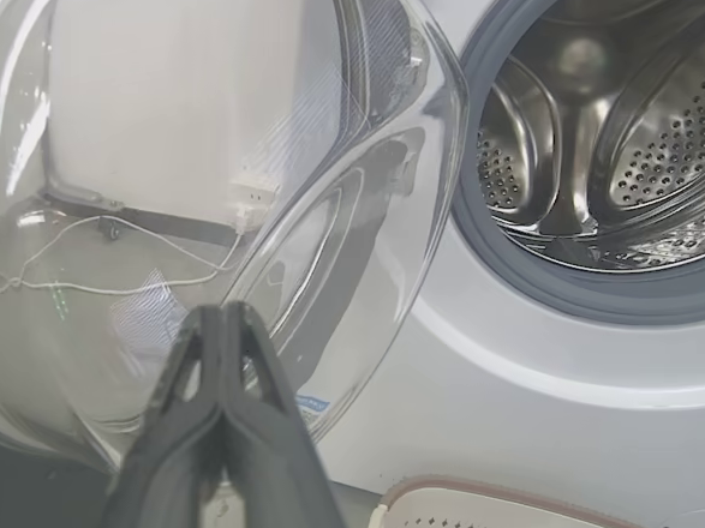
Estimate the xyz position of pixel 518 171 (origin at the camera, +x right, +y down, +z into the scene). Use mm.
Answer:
(233, -134, 903)

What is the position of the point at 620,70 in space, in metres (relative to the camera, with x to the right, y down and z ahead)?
(0.342, -0.252, 0.830)

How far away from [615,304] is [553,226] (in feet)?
1.24

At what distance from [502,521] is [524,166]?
50.4 cm

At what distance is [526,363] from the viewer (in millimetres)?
606

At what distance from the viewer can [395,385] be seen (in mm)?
626

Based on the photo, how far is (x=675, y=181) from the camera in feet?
2.90

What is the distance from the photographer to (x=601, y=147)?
0.88 meters

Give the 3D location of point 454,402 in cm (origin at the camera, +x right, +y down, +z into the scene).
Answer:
(10.1, 14.3, 62.4)

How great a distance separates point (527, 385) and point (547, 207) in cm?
40.0

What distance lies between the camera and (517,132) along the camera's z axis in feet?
2.89

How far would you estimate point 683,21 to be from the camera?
0.79 meters

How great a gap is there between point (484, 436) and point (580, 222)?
0.42 m

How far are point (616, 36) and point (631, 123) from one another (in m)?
0.12

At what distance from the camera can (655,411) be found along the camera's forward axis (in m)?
0.59

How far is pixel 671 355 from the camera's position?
0.58 meters

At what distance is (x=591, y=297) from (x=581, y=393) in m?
0.10

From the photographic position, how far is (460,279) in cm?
57.9
